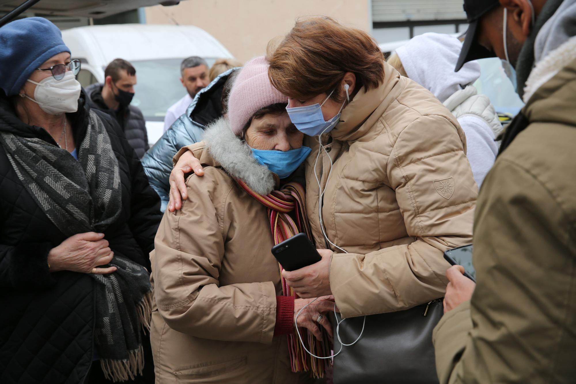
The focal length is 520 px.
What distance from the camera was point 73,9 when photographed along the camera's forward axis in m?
4.53

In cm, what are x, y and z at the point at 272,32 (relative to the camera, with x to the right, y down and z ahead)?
(-34, -356, 1164)

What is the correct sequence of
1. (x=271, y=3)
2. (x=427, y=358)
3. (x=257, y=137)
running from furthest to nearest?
(x=271, y=3)
(x=257, y=137)
(x=427, y=358)

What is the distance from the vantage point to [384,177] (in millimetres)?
1715

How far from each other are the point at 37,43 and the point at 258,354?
1.69 meters

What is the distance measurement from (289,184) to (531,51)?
1145mm

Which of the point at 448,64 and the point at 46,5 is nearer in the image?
the point at 448,64

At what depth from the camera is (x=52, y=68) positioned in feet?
7.91

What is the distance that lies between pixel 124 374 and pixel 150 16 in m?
10.2

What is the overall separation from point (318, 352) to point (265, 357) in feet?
0.69

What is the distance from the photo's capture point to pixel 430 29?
13.0m

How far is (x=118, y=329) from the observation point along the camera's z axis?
2.50 m

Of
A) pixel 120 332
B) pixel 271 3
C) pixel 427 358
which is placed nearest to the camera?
pixel 427 358

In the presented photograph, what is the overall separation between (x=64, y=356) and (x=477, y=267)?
2.03 m

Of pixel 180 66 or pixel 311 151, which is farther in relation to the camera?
pixel 180 66

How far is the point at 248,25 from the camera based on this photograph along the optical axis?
11.7 m

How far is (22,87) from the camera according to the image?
7.77ft

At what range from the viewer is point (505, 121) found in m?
3.13

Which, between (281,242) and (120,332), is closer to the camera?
(281,242)

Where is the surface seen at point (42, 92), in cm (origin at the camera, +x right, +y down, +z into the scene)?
(-112, -45, 237)

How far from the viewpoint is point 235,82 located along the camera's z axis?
6.89ft

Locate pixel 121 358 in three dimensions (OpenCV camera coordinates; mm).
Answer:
(-800, 801, 2512)

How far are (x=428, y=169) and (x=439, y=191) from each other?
0.08 m
